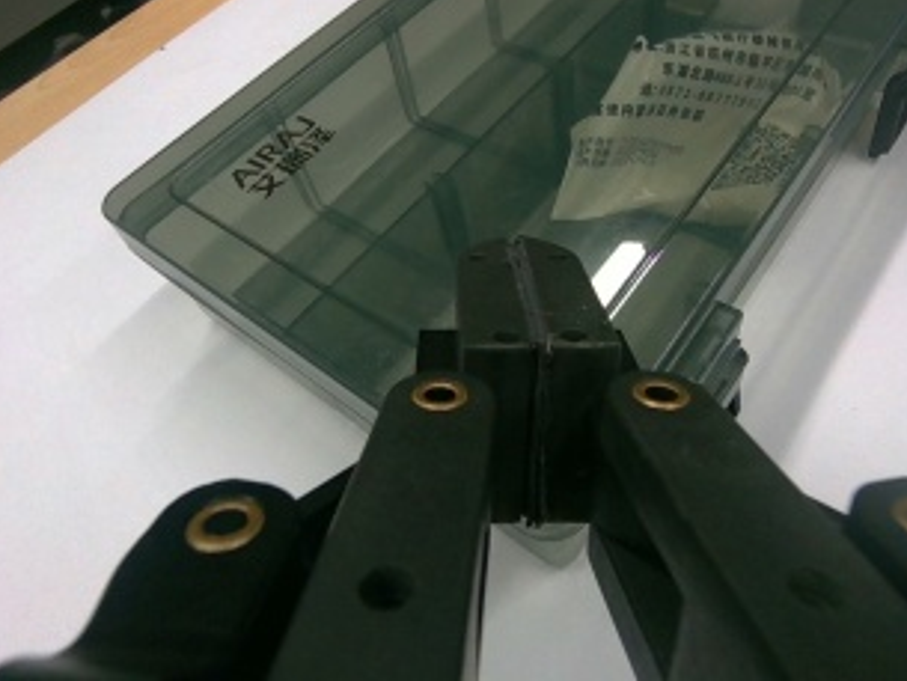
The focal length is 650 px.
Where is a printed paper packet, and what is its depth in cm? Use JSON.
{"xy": [709, 126], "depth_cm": 16.5}
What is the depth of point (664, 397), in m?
0.082
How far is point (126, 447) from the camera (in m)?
0.171
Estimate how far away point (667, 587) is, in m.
0.072
